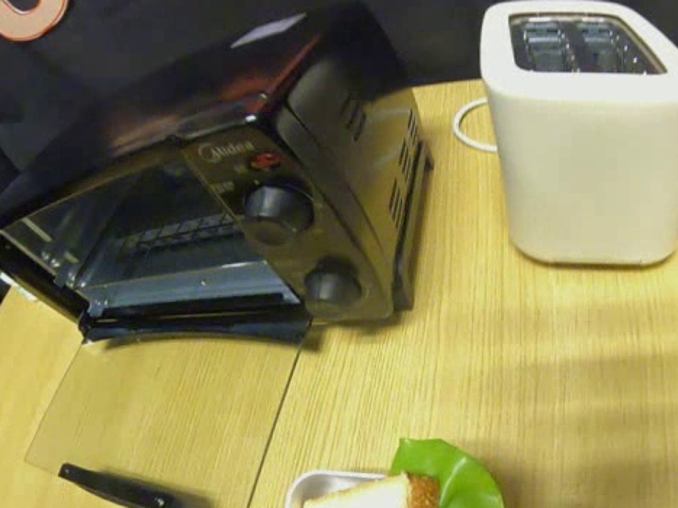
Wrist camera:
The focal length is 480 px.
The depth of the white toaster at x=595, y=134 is 22.1 cm.
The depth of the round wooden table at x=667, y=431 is 20.1 cm.
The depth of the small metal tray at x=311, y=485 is 23.1 cm.
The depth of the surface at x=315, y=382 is 31.0 cm.
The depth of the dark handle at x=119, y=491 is 26.1 cm.
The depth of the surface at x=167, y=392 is 35.6 cm.
